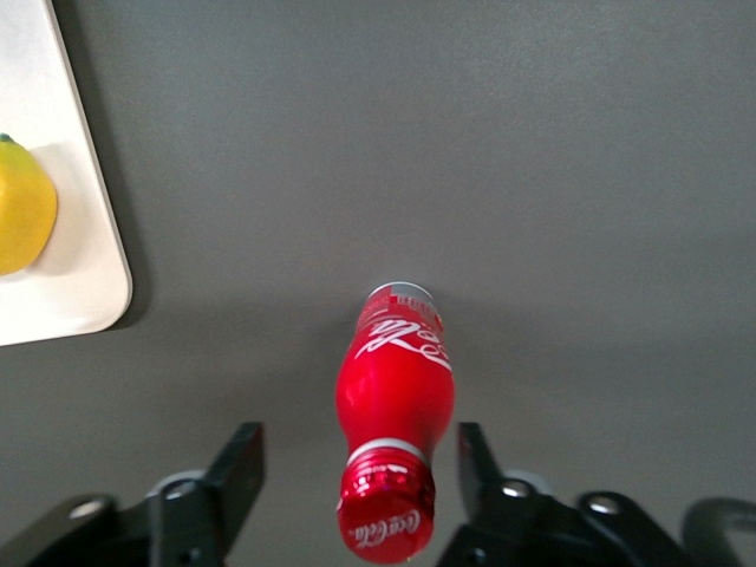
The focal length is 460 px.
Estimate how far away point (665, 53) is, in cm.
25.6
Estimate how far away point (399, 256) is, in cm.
28.4
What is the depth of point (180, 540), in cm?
8.3
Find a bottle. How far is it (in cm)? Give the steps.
Pixel: (395, 384)
Opposite edges: (340, 422), (448, 422)
Size in the image = 448 - 340 = 108 px
Physical size ≈ 3.8 cm
Distance = focal length · physical size / size in the image = 460 · 3.8 / 108 = 16.2 cm
